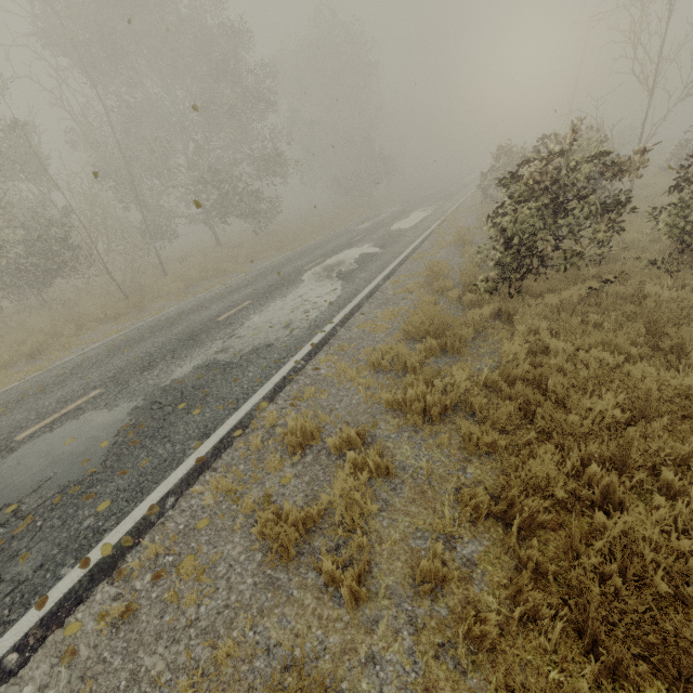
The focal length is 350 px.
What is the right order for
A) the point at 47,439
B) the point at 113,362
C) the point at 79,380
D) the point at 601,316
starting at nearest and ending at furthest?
the point at 47,439, the point at 601,316, the point at 79,380, the point at 113,362

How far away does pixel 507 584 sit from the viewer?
294 centimetres

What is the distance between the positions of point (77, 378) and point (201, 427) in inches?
184

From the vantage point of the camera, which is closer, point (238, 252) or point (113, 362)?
point (113, 362)

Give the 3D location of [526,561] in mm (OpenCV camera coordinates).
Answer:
(1582, 1886, 3041)

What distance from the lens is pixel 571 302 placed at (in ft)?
22.0

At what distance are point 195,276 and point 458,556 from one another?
1716 centimetres

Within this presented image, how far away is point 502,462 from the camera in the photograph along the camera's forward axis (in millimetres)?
4055

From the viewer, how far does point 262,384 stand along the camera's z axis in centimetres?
621

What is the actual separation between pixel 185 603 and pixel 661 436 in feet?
16.9

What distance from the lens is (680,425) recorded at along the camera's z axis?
13.7 ft

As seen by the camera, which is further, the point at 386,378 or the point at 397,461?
the point at 386,378

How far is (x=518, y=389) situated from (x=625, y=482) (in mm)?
1603

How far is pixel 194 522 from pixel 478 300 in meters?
6.83

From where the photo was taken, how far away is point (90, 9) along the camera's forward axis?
53.9ft

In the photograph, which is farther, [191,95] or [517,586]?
[191,95]

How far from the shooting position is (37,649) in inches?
118

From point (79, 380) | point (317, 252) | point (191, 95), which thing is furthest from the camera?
point (191, 95)

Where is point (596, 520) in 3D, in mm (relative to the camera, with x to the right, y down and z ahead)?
(2013, 1402, 2795)

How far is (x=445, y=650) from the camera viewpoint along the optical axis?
2.55 m

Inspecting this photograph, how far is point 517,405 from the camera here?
4570 millimetres

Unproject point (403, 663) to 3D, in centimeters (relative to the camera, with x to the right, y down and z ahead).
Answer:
(41, 230, 251)
